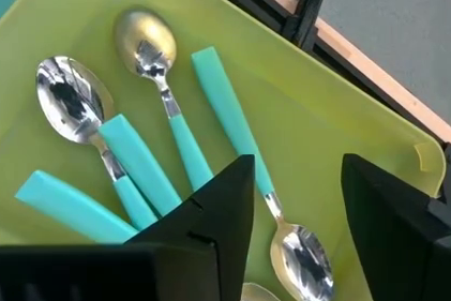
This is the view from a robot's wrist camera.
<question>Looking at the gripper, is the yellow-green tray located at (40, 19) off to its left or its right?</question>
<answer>Left.</answer>
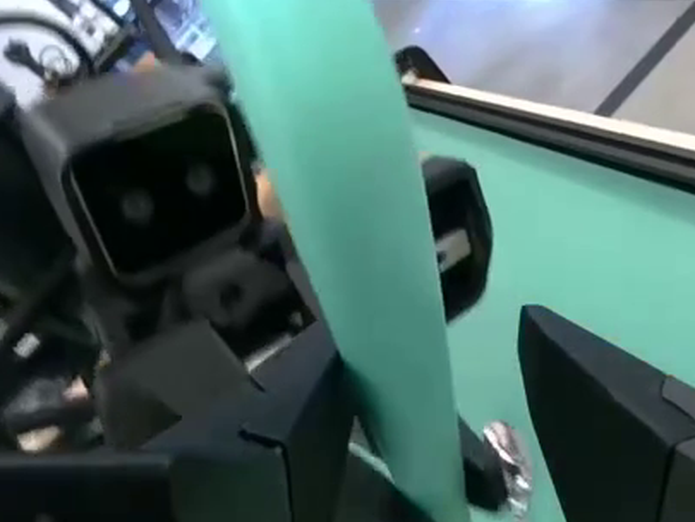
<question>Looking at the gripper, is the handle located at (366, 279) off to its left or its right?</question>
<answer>Left.</answer>
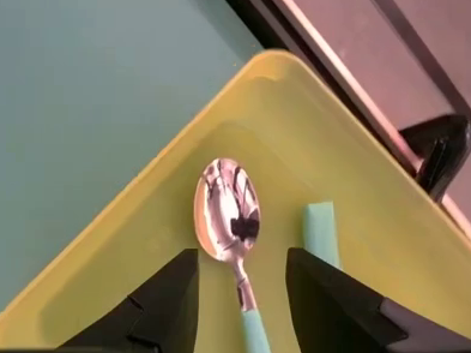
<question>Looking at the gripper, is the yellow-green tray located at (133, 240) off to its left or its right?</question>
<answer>Left.</answer>
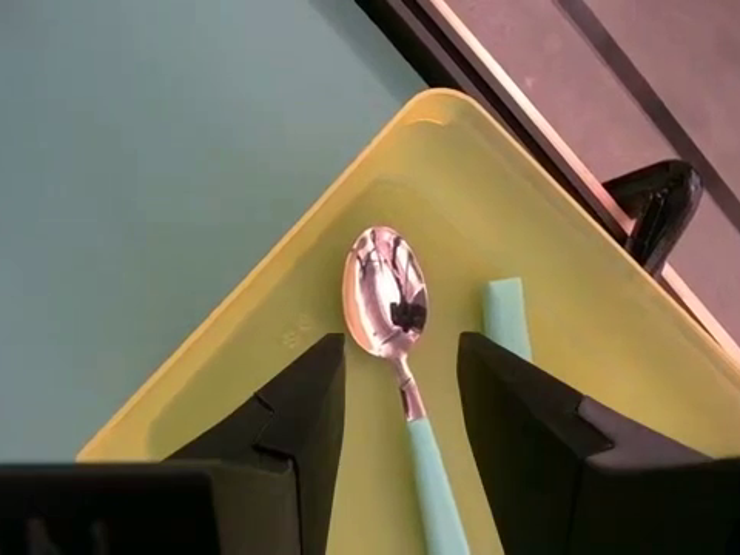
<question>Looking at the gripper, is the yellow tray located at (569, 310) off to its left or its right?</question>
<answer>Right.</answer>
